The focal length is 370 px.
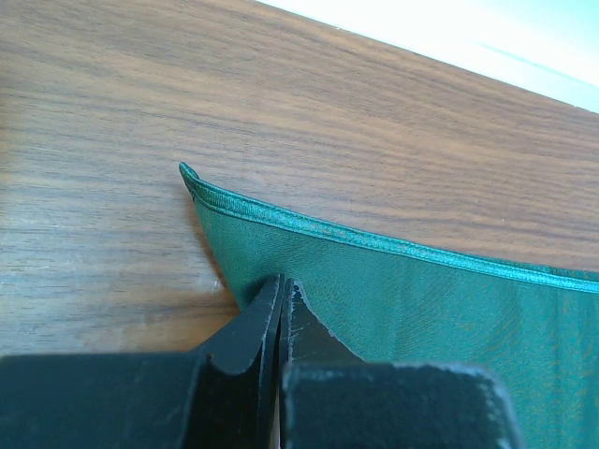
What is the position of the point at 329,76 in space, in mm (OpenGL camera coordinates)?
(12, 77, -184)

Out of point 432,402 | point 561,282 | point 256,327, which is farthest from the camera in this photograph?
point 561,282

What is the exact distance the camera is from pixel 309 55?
18.2 centimetres

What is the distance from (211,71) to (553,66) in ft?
0.77

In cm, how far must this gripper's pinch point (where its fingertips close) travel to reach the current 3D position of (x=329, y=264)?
2.7

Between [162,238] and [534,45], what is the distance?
0.852 feet

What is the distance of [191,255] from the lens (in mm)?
149

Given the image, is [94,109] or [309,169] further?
[309,169]

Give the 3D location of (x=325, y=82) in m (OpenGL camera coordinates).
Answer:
(0.010, 0.073, -0.183)

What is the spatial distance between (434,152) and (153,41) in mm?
150

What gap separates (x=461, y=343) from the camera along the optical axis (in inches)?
7.43

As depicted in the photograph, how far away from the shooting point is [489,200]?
0.21 metres

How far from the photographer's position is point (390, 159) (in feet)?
0.63

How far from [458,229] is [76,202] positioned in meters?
0.18

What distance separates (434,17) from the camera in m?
0.21

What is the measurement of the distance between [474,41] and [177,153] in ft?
0.64

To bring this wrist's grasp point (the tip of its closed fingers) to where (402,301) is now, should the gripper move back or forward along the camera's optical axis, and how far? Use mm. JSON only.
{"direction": "forward", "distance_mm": 30}

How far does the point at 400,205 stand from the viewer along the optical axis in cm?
19.0

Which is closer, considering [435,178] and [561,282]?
[435,178]

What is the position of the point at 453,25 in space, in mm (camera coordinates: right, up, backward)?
(90, 123, -219)

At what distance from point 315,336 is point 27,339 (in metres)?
0.11

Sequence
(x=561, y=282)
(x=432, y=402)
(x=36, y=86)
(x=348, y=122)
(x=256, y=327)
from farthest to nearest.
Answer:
(x=561, y=282)
(x=348, y=122)
(x=36, y=86)
(x=256, y=327)
(x=432, y=402)

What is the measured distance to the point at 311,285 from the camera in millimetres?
161

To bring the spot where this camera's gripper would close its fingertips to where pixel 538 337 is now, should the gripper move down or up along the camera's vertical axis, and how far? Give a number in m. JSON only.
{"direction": "down", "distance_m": 0.040}

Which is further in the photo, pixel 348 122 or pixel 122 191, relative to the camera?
pixel 348 122

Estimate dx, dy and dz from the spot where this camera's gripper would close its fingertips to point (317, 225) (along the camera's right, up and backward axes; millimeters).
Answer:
(14, 25, -17)

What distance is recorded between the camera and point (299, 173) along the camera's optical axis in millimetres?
171
